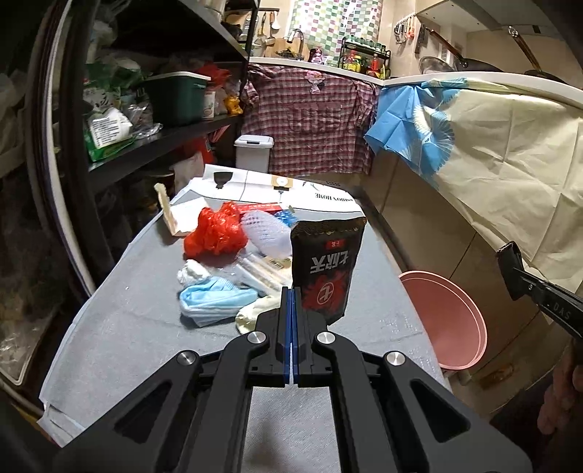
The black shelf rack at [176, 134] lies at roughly forty-six centimetres from the camera.
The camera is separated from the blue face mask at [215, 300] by twenty-four centimetres.
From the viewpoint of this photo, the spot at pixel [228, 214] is thirty-seven centimetres away.
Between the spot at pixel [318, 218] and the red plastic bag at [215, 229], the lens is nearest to the red plastic bag at [215, 229].
